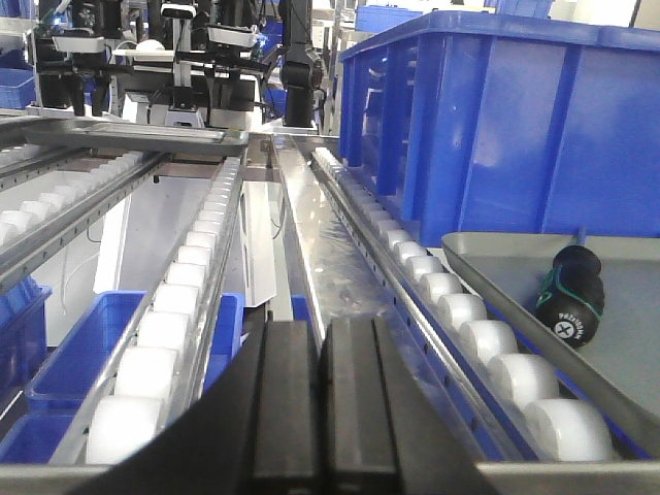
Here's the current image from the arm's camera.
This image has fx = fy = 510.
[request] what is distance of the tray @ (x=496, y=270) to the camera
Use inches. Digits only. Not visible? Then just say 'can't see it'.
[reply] 13.9
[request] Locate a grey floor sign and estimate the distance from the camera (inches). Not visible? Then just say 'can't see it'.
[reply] can't see it
